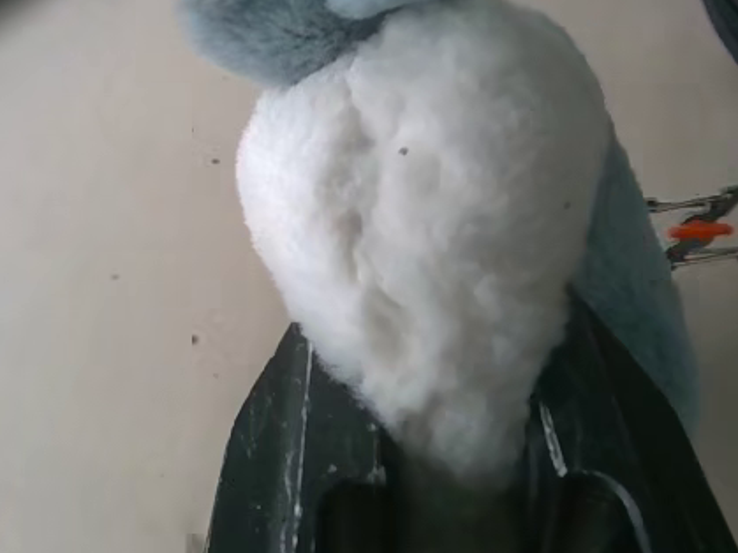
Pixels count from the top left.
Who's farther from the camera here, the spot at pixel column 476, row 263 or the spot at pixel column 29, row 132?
the spot at pixel column 29, row 132
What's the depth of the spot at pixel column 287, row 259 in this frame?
approximately 6.7 cm
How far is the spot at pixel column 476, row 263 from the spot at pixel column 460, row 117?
approximately 1.4 cm
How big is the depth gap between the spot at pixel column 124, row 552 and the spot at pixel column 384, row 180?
approximately 6.9 cm
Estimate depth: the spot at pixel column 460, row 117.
approximately 6.3 cm
